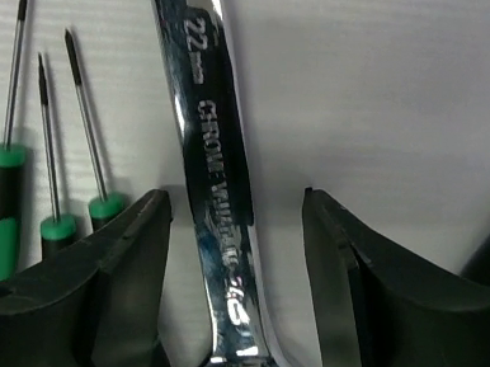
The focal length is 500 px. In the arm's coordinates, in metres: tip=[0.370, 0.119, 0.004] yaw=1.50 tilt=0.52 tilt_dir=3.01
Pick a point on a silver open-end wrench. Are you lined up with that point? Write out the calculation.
Silver open-end wrench: at (207, 120)
Spot straight below the gripper: (234, 200)
Gap right in the image ≈ -0.007 m
Gap up in the image ≈ 0.027 m
Image right, in the arm's axes = (cos(yaw), sin(yaw)) = (cos(1.50), sin(1.50)) = (0.071, 0.997)
Image up, in the arm's axes = (-sin(yaw), cos(yaw)) = (-0.997, 0.071)
Move = gap right × image right + gap up × image up = -0.007 × (0.071, 0.997) + 0.027 × (-0.997, 0.071) = (-0.027, -0.005) m
New position = tip + move = (0.370, 0.119) + (-0.027, -0.005) = (0.343, 0.114) m
Length of the move = √((-0.027)² + (-0.005)²) = 0.027 m
Lined up (within 0.02 m)? 0.027 ≥ 0.02, so no
